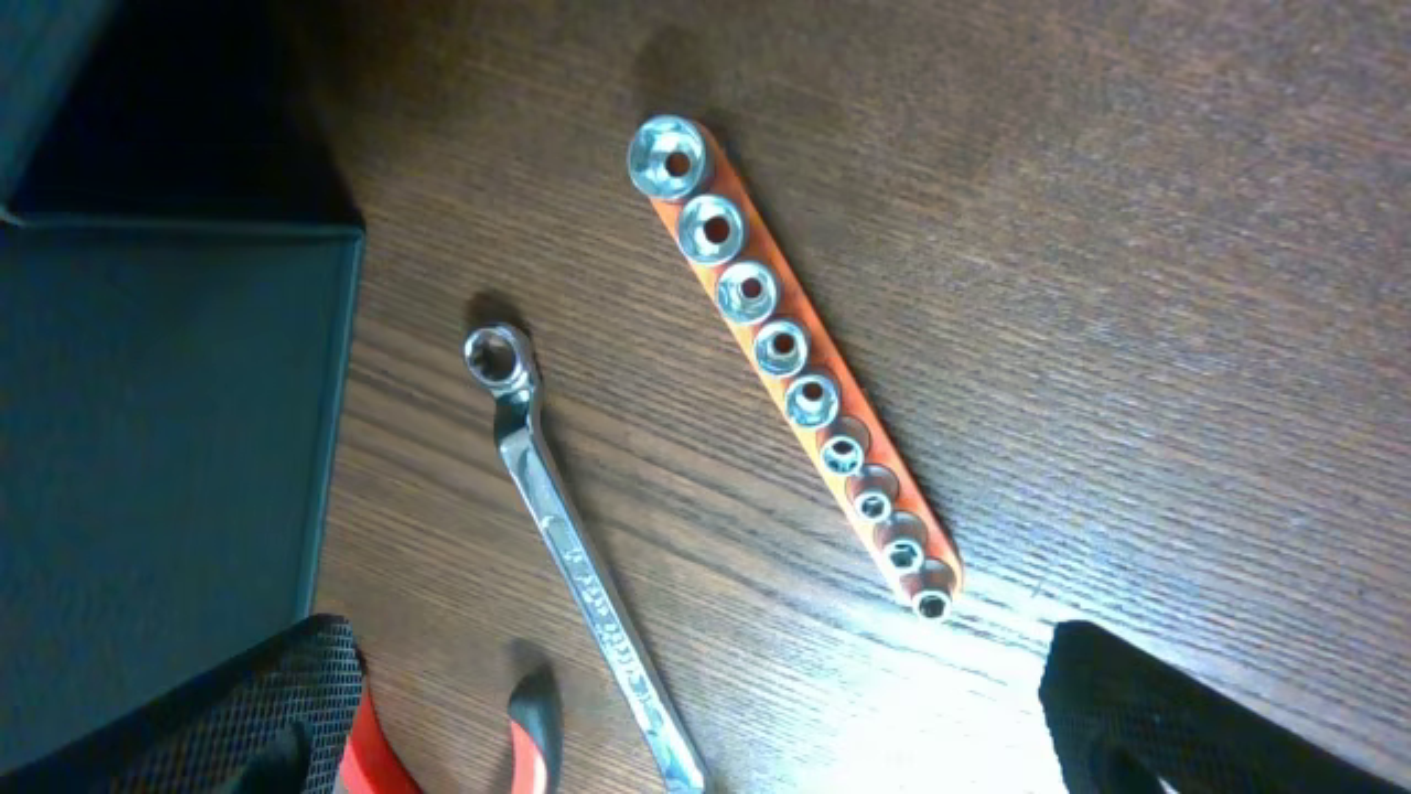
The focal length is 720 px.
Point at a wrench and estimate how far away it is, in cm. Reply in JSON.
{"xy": [497, 342], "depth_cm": 17.4}
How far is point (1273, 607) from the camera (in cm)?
15.7
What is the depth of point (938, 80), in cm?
14.6
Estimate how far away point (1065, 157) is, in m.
0.14
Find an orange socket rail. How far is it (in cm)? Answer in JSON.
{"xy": [684, 175], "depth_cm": 13.9}
